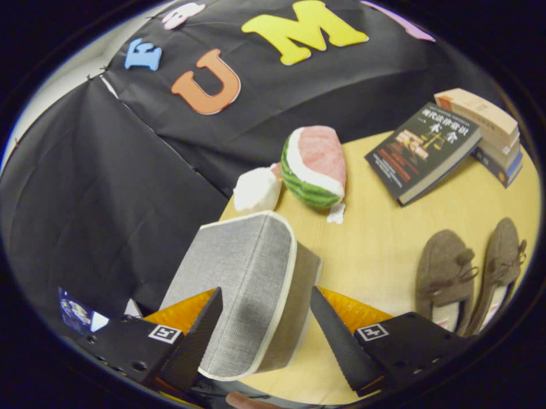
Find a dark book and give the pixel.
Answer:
[422, 150]

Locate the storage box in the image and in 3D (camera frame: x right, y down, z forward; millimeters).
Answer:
(249,289), at (-24, 100, 169)

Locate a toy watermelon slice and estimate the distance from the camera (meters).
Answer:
[314,165], 0.360 meters

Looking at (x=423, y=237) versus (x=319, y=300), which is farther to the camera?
(x=423, y=237)

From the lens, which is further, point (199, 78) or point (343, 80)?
point (199, 78)

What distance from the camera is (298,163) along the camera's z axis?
376 mm

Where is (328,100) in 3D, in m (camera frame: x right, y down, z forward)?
(0.195, -0.423, 0.523)

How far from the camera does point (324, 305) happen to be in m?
0.108

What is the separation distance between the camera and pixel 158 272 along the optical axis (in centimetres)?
84.1

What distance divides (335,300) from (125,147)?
1130 millimetres

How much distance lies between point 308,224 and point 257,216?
8.22 inches

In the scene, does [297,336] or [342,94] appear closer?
[297,336]

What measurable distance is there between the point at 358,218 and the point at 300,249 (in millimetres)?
171

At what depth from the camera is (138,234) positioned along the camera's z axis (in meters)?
0.788

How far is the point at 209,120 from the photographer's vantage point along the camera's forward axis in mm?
716

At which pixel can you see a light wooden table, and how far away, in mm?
[380, 238], 284 mm

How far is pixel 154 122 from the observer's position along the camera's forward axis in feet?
2.506

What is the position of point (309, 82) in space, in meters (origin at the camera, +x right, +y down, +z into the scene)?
(0.125, -0.484, 0.486)

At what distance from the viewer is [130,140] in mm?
718

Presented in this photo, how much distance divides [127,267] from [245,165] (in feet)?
3.099

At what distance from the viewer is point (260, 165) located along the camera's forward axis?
0.862 metres

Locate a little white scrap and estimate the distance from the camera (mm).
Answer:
[335, 213], 387 mm
